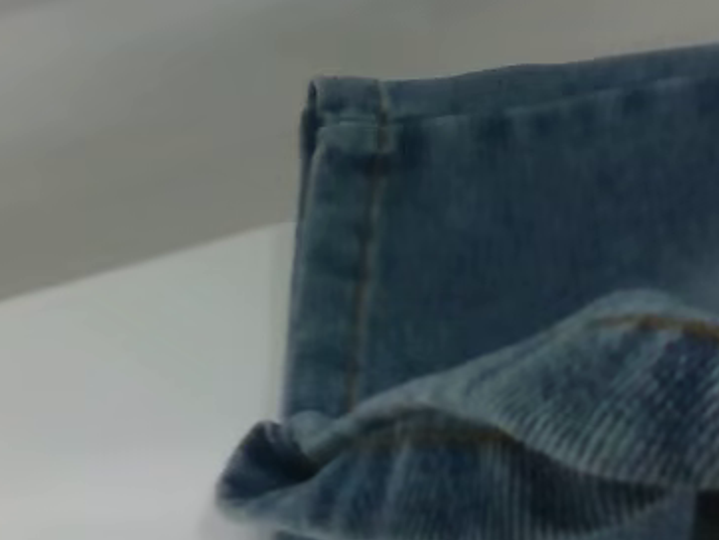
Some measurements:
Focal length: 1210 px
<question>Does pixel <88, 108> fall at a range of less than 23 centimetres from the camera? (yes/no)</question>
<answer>no</answer>
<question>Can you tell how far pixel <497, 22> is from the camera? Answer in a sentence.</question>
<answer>It's roughly 33.8 centimetres from the lens.</answer>
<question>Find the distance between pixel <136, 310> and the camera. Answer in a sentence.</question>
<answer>I'd say 29.6 centimetres.</answer>
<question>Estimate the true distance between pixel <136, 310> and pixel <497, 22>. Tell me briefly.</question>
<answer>Estimated: 12.8 centimetres.</answer>
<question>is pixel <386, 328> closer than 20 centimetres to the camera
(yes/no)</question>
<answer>no</answer>
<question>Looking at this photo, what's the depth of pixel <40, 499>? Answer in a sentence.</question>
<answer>Pixel <40, 499> sits about 27.7 centimetres away.</answer>
